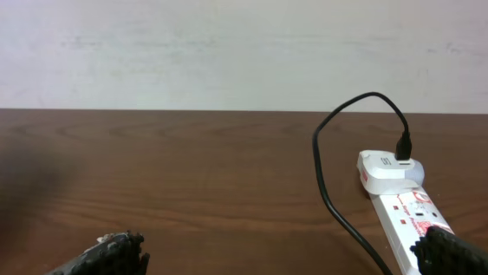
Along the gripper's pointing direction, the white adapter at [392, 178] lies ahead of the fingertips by 21.6 cm.
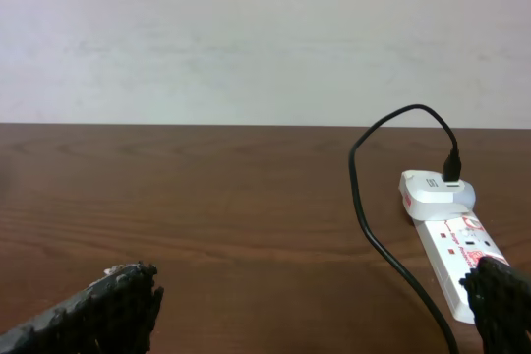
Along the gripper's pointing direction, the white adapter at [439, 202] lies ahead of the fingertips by 21.6 cm.
